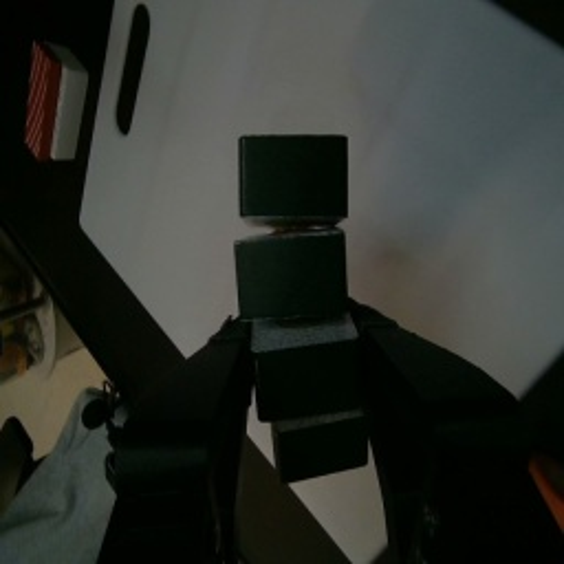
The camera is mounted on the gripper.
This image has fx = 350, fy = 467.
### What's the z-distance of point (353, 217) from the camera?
8.8 in

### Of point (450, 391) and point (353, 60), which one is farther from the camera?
Point (353, 60)

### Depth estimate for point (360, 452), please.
4.5 in

